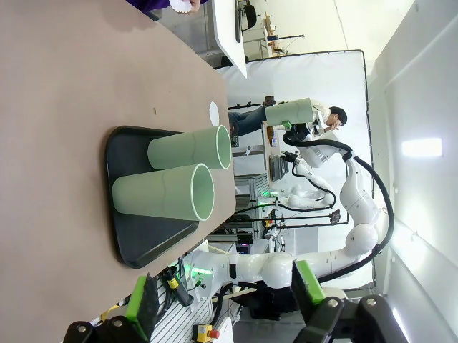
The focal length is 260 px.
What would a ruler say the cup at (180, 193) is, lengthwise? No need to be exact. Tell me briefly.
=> The true length of the cup at (180, 193), not its pixel size, is 7 inches.
